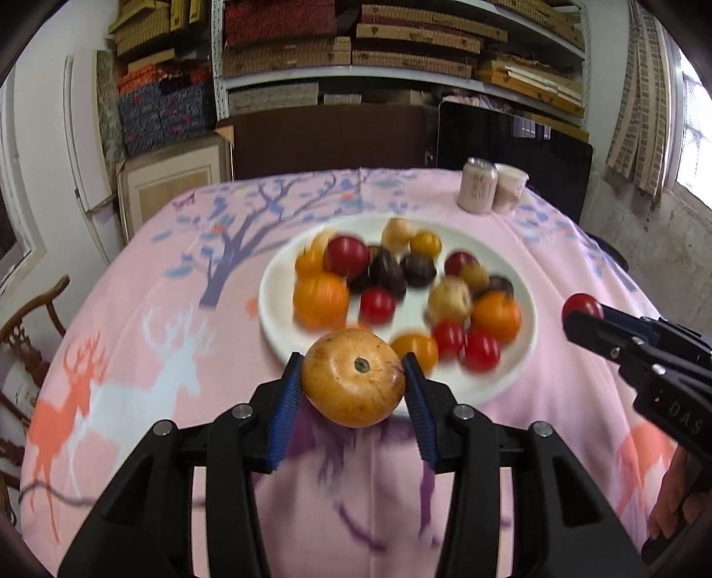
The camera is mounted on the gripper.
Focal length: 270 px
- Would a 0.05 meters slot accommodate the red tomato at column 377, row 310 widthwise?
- Yes.
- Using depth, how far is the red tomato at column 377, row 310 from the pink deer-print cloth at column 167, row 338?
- Around 0.206 meters.
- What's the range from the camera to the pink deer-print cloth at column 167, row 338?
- Around 0.223 meters.
